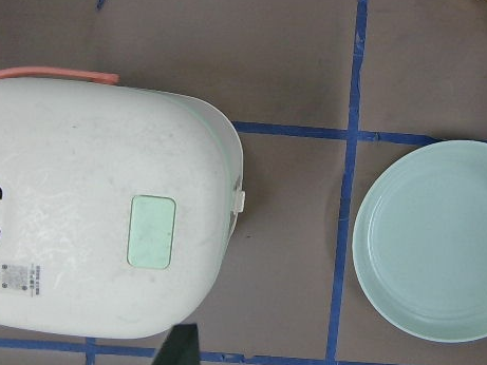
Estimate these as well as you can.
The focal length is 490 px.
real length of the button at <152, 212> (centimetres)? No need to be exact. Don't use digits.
Four centimetres.

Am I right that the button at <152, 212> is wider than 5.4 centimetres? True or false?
False.

